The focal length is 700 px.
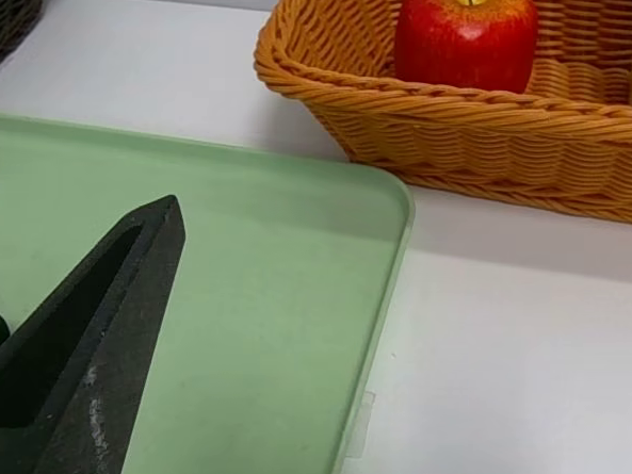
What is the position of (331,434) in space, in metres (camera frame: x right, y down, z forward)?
(0.007, 0.084, 0.294)

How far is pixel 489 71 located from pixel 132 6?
32.0 centimetres

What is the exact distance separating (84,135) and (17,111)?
0.233 ft

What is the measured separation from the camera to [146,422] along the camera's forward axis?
307mm

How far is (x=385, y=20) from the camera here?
17.86 inches

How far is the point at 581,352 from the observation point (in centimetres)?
31.4

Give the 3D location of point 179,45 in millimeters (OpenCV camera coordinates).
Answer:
(-97, -138, 516)

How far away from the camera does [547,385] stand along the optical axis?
303 millimetres

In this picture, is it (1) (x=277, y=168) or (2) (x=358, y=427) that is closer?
(2) (x=358, y=427)

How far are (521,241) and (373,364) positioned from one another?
112 millimetres

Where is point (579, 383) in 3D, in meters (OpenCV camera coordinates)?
(0.119, 0.066, 0.302)

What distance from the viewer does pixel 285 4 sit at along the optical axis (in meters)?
0.361

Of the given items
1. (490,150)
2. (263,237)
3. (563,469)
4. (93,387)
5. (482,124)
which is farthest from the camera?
(263,237)

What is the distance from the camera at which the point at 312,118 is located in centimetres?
44.8

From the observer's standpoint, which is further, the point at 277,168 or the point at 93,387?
the point at 277,168

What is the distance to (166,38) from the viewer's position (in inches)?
20.64

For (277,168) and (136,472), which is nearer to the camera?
(136,472)

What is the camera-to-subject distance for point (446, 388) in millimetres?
307

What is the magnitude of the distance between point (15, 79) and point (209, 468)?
0.340 meters

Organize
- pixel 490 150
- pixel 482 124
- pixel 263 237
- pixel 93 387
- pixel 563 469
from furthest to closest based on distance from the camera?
pixel 263 237
pixel 490 150
pixel 482 124
pixel 563 469
pixel 93 387

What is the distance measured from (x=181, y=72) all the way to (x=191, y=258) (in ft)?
0.573

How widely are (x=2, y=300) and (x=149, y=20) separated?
26.8 cm

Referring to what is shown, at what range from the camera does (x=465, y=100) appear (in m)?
0.301
